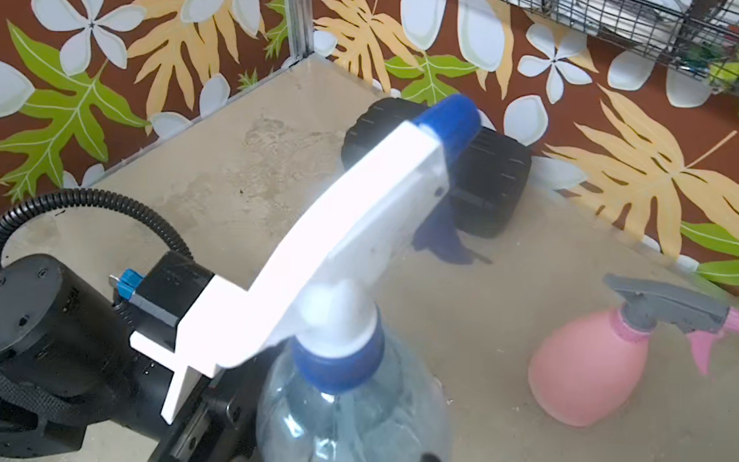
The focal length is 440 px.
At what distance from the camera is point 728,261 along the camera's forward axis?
59.1 centimetres

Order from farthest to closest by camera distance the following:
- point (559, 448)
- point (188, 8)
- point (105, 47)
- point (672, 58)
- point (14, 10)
1. point (188, 8)
2. point (105, 47)
3. point (14, 10)
4. point (559, 448)
5. point (672, 58)

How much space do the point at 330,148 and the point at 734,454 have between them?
59.2cm

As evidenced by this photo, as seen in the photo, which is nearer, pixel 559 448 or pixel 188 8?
pixel 559 448

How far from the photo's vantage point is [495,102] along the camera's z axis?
2.274ft

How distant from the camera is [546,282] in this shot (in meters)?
0.587

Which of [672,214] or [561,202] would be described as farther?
[561,202]

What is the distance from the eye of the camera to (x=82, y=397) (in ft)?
0.743

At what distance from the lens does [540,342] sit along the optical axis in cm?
53.7

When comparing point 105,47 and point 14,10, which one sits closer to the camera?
point 14,10

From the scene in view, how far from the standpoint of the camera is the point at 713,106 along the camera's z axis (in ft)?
1.681

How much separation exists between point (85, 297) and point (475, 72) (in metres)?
0.615

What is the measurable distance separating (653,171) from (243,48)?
0.683 metres

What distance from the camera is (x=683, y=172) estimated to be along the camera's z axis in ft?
1.870

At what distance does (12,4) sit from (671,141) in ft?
2.669

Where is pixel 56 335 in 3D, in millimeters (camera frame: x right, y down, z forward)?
(-155, 48, 206)

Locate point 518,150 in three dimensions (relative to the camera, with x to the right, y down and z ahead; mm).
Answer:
(200, -103, 628)

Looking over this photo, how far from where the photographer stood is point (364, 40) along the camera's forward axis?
0.806 metres

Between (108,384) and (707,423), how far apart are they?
1.855 ft

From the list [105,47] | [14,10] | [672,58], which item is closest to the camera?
[672,58]

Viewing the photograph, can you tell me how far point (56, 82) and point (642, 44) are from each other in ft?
2.302

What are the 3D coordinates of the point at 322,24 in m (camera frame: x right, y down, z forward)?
(-0.096, -0.375, 0.857)

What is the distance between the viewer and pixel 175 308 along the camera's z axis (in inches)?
7.30
